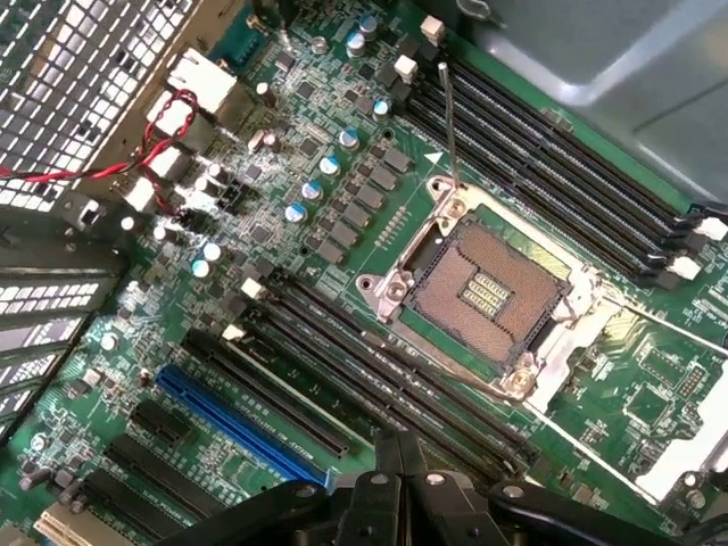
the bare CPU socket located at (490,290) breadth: 6 centimetres
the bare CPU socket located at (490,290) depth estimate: 21 centimetres
